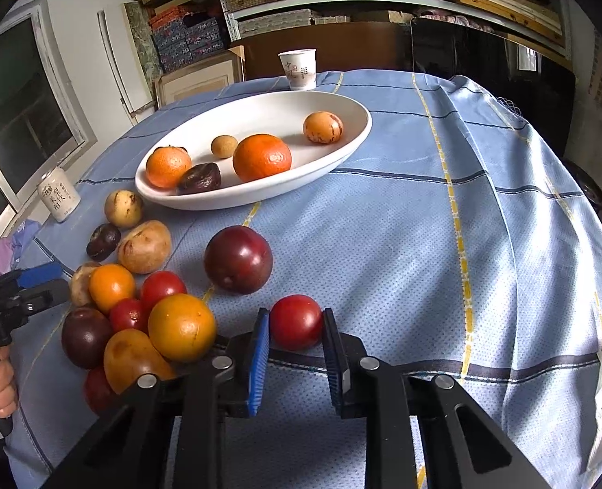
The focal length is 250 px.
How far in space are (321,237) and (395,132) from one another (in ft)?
0.595

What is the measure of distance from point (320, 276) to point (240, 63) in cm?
136.4

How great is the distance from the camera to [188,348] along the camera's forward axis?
0.106 metres

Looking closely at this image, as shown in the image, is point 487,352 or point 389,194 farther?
point 389,194

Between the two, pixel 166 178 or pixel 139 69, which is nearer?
pixel 166 178

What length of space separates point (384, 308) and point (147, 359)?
0.125 meters

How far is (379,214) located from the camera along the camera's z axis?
177mm

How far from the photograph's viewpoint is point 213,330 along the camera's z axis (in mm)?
119

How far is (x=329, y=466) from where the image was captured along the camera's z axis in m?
0.076

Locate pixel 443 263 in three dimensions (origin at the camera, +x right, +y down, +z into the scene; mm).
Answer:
(90, 11, 140)

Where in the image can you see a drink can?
[57,193]

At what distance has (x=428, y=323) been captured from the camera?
0.117 m

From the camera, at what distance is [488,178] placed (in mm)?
165

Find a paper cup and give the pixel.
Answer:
[297, 70]

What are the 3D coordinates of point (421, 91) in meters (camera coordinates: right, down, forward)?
(0.229, -0.294, 0.373)

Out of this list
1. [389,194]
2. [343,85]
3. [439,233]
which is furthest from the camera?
[343,85]

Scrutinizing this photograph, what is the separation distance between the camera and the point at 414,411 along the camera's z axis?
6.1 centimetres

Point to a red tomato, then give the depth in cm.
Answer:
(295, 328), 10.9 cm

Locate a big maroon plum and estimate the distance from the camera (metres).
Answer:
[238,258], 0.129 metres

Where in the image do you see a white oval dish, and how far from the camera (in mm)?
(334, 154), 170 mm

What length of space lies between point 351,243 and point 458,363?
0.331ft

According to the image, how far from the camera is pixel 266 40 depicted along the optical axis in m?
0.972
